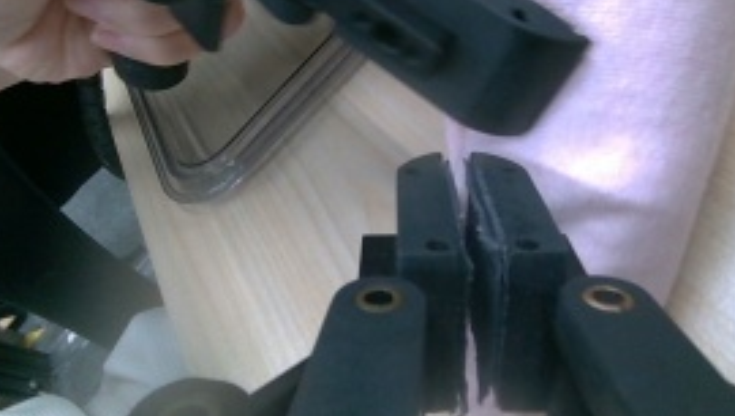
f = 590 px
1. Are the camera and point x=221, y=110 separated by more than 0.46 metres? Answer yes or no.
No
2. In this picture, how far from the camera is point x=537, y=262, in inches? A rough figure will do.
Roughly 3 inches.
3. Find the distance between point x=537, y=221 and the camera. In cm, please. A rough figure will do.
The depth is 8 centimetres.
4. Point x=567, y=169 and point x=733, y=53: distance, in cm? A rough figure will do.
Approximately 4 centimetres.
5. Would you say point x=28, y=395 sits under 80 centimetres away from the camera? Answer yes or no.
No
